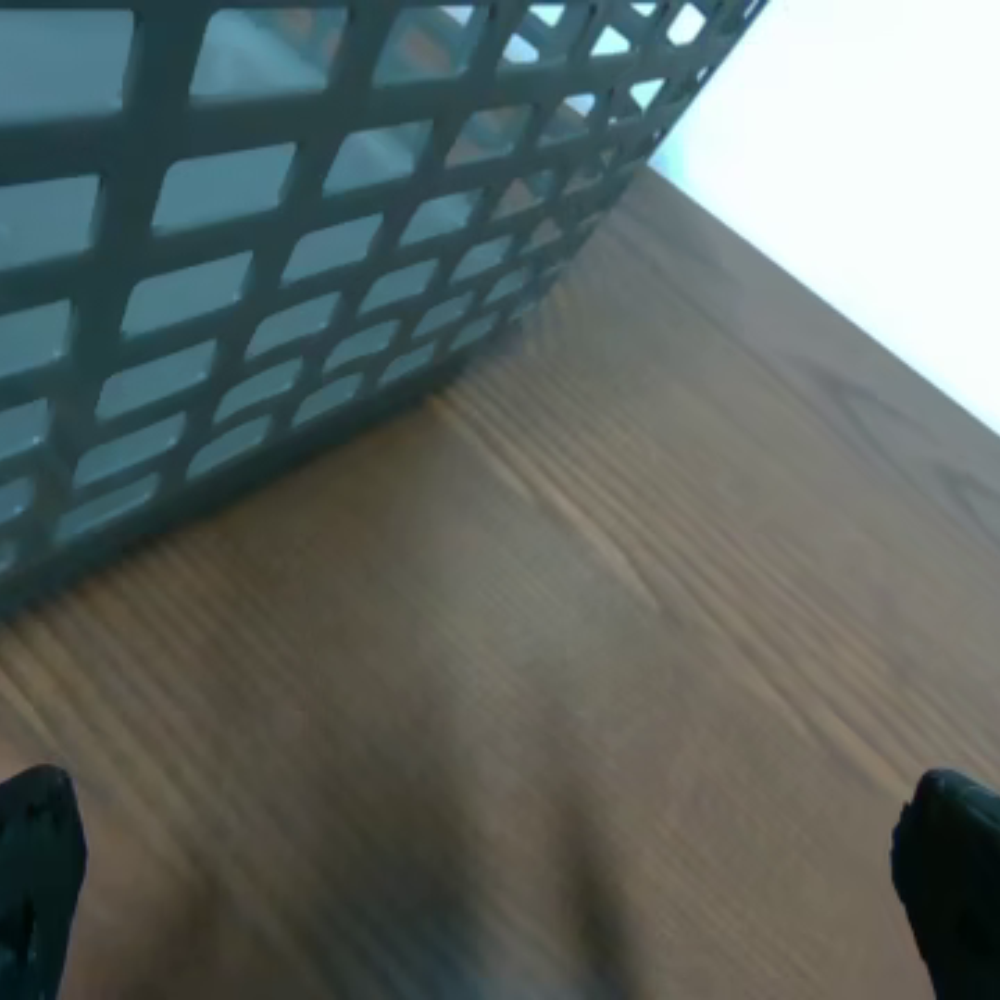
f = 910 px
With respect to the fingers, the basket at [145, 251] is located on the left.
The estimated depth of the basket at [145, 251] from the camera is 13.5 centimetres.
